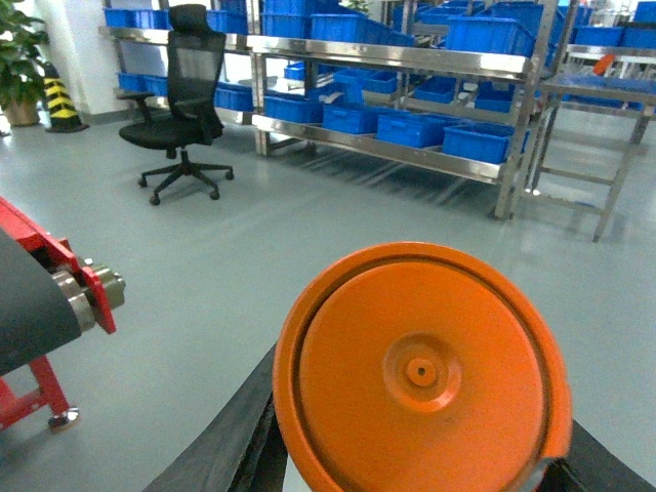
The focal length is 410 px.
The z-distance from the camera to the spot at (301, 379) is 6.6 cm.
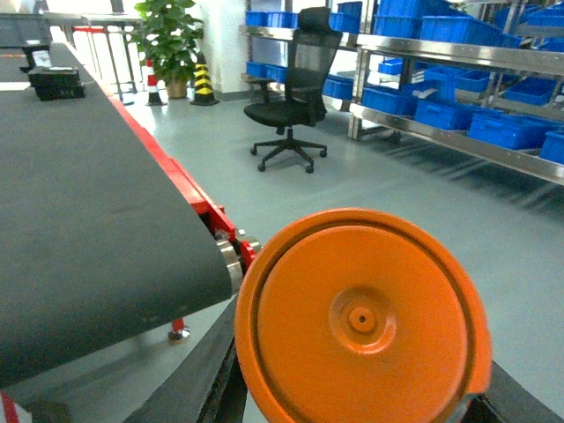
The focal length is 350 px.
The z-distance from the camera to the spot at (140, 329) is 44.0 cm.
